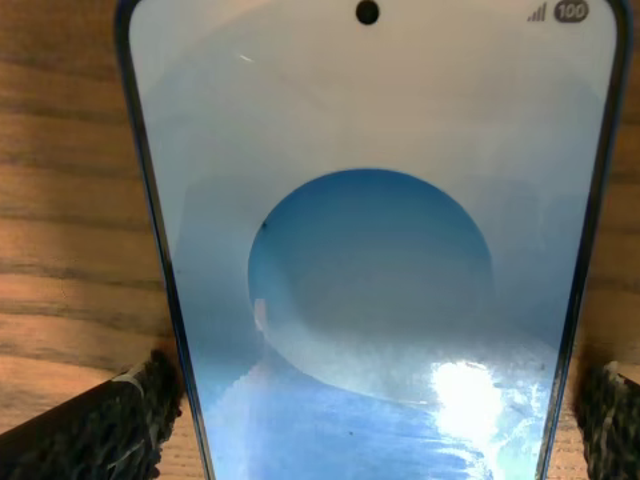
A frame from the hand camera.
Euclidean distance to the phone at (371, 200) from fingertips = 4.7 cm
